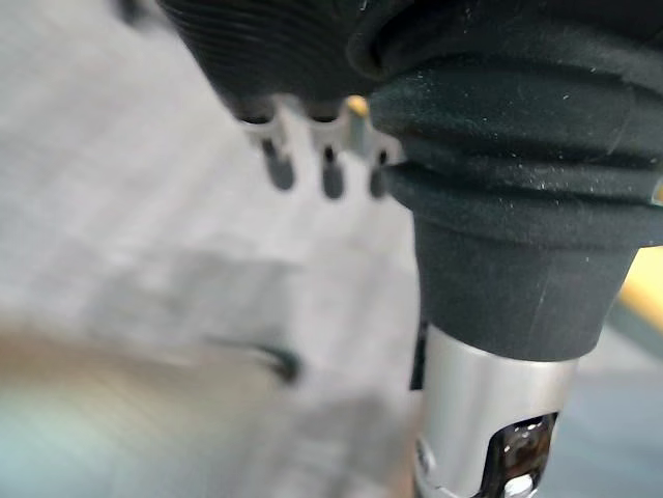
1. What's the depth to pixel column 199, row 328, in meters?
roughly 0.50 m
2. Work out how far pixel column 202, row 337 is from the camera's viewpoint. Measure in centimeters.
roughly 49 cm
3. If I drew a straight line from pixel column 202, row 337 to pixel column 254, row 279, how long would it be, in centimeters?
roughly 12 cm
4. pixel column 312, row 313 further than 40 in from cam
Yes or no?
no
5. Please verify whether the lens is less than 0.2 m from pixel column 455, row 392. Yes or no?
yes
